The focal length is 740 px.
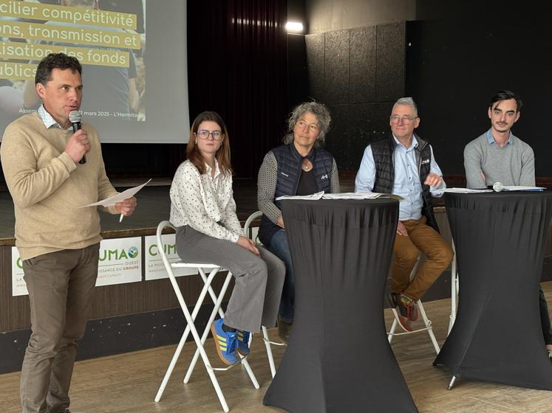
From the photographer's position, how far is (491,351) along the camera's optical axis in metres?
3.42

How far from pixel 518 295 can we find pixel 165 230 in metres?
1.85

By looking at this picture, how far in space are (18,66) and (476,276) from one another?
5.97 m

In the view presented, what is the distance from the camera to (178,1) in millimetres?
9312

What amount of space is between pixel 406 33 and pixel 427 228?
22.0ft

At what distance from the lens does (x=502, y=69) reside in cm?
906

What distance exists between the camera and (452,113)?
962 centimetres

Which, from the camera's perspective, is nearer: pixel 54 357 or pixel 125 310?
pixel 54 357

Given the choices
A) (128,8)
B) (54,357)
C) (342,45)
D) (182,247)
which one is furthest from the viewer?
(342,45)

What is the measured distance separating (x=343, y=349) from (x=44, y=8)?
633 centimetres

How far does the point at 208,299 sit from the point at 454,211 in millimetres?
1530

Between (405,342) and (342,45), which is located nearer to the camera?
(405,342)

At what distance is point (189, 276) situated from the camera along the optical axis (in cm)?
414

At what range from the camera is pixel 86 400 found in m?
3.20

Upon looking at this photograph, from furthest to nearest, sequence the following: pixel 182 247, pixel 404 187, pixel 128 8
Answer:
pixel 128 8
pixel 404 187
pixel 182 247

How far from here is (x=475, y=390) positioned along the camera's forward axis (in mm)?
3389

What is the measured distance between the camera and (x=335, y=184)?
376 cm

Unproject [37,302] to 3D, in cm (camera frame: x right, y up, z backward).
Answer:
(-81, -33, -253)

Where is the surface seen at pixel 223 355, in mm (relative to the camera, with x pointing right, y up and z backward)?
(-222, -633, -3141)

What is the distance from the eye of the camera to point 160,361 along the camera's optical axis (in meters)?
3.80

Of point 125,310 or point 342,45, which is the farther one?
point 342,45

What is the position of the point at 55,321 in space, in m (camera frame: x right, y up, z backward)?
(-0.76, -0.40, -2.54)

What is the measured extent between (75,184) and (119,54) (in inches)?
251
